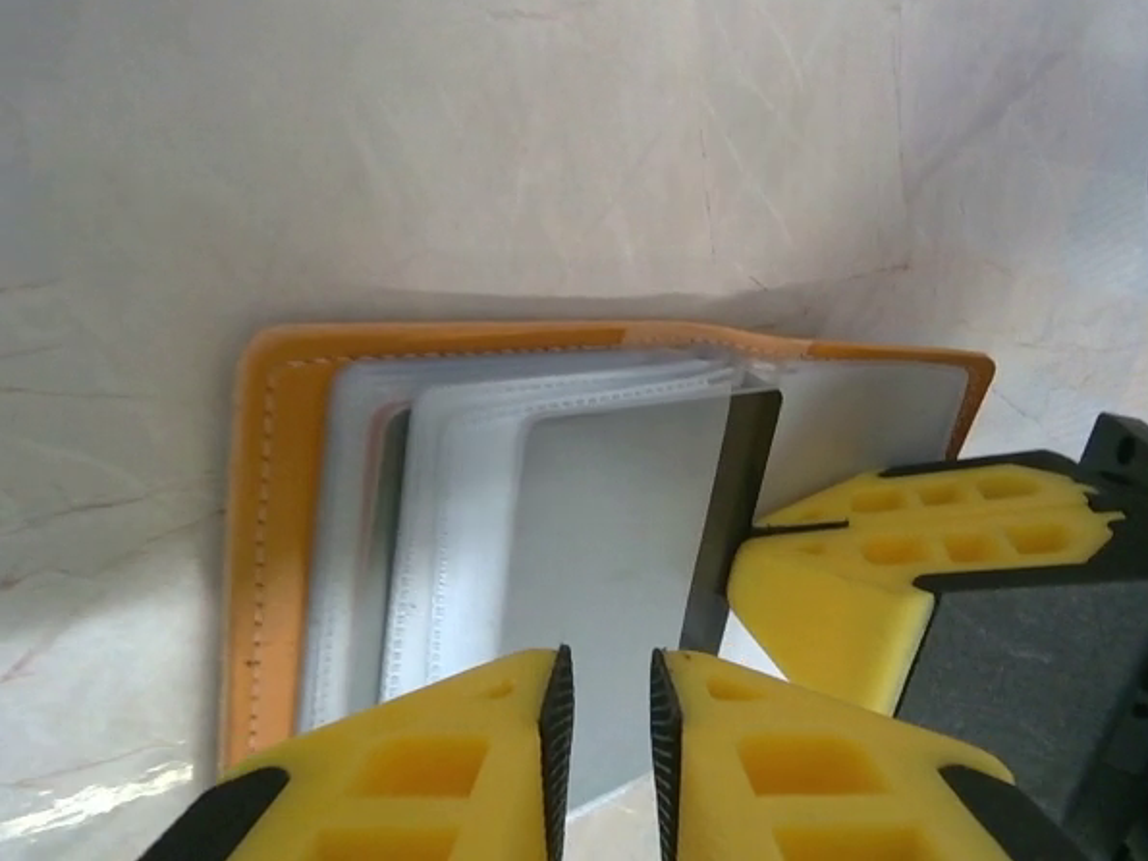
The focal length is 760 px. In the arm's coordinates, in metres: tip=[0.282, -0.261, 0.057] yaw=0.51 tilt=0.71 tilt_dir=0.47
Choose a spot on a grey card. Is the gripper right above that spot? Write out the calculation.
Grey card: pixel (597, 533)
Going straight down, the gripper lands at: (494, 581)
Gap right in the picture: about 0.019 m
Gap up in the picture: about 0.000 m
Picture right, in the arm's axes = (cos(yaw), sin(yaw)) = (cos(0.51), sin(0.51)) = (0.873, 0.488)
Picture up, in the arm's axes = (-sin(yaw), cos(yaw)) = (-0.488, 0.873)
Move = gap right * picture right + gap up * picture up = 0.019 * (0.873, 0.488) + 0.000 * (-0.488, 0.873) = (0.017, 0.009) m
New position = tip + move = (0.282, -0.261) + (0.017, 0.009) = (0.299, -0.252) m
Length of the move = sqrt(0.017^2 + 0.009^2) = 0.019 m
Lined up (within 0.02 m)? 0.019 < 0.02, so yes
